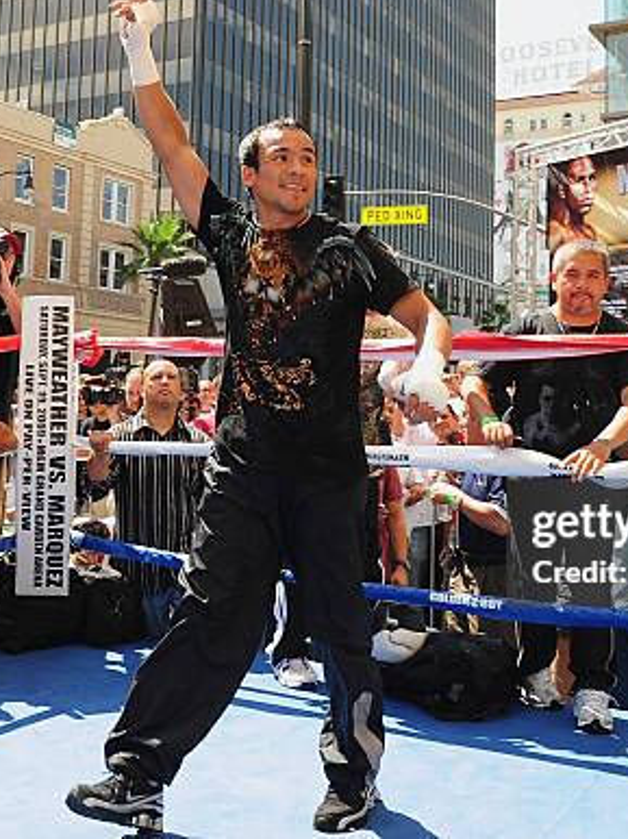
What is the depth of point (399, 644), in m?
3.98
